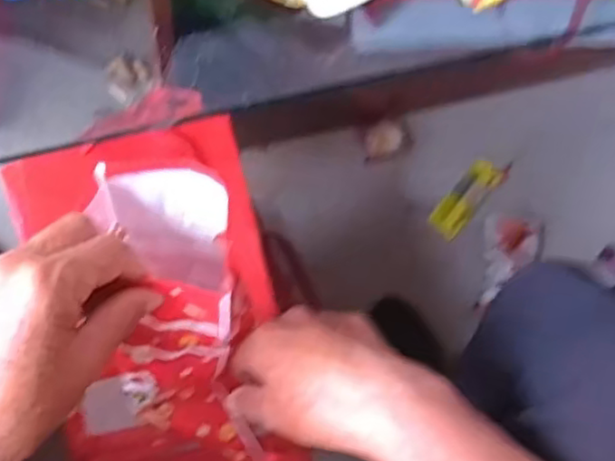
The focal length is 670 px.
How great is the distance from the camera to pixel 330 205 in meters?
0.851

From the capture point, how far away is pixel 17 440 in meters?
0.263

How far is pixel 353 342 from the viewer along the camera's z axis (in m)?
0.354

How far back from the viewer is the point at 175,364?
0.386 meters

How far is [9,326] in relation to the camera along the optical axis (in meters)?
0.268

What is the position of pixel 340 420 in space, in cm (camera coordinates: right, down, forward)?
(1.3, 9.1, 32.2)

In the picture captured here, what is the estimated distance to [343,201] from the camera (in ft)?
2.800

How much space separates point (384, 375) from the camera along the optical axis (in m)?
0.328

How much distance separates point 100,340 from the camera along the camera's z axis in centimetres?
30.0

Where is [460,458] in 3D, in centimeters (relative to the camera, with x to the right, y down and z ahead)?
(6.2, 9.8, 29.9)

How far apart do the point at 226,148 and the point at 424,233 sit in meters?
0.334

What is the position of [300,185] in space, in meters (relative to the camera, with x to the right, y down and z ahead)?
(-0.016, -0.054, 0.856)

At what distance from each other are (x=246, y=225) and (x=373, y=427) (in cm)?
28.6

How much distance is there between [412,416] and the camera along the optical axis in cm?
31.0

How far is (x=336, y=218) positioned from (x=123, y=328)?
55.1 cm
